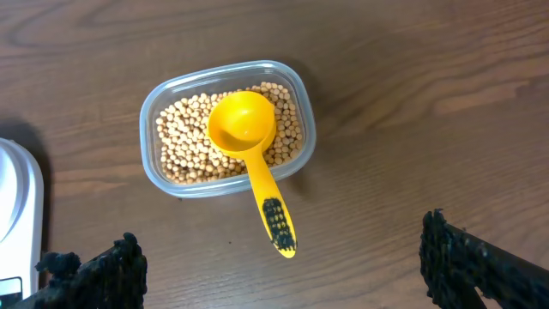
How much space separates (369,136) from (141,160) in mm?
273

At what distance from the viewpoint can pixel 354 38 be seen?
369 mm

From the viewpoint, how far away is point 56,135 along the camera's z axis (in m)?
0.344

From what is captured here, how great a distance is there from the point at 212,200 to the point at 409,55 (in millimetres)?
309

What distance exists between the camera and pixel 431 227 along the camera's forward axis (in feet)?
0.280

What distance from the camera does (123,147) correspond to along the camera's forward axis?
0.336 metres

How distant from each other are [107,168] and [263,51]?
242 mm

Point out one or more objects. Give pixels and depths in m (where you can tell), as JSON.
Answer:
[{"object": "clear tub", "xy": [190, 144]}, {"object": "yellow scoop", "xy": [253, 159], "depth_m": 0.240}]

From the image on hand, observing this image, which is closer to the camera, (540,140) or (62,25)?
(540,140)

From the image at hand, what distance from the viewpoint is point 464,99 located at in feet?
1.115

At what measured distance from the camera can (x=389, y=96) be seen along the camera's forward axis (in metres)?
0.344

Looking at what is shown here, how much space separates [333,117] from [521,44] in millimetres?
272

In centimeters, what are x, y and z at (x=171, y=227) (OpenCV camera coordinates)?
(-11.2, 8.2, 30.9)

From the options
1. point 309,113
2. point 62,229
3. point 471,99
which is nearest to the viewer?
point 309,113

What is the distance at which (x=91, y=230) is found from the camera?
311 mm

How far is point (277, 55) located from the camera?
1.195 feet

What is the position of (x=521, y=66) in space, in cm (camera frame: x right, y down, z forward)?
(31.7, -11.0, 35.1)
